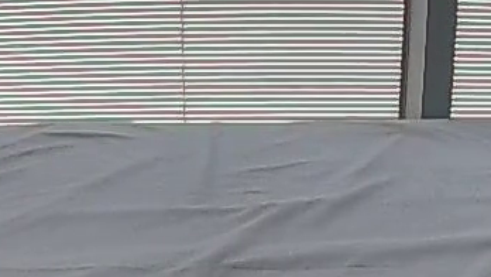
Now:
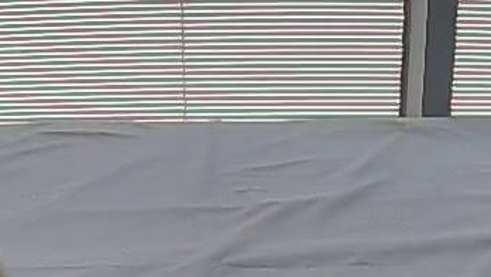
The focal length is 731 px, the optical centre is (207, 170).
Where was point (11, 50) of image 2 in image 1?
[12, 50]
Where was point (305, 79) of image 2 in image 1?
[305, 81]
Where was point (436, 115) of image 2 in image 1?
[436, 116]
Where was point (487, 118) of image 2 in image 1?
[486, 120]
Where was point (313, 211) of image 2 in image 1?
[313, 212]
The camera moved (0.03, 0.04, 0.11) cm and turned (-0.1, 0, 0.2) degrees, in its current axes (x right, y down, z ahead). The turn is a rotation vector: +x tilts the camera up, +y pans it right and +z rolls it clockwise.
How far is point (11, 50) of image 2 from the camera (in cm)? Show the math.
Same point in image 1: (12, 50)
Lens distortion: too large to triangulate
Estimated depth ≈ 153.5 cm
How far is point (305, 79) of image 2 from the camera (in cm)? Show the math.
Same point in image 1: (305, 81)
Lens distortion: small
With the camera's turn undone = (305, 81) rotated by (0.1, 0, -0.2) degrees = (305, 79)
Disparity in x = 305 - 305 = 0 px, too small to triangulate
Estimated depth ≈ 159.0 cm
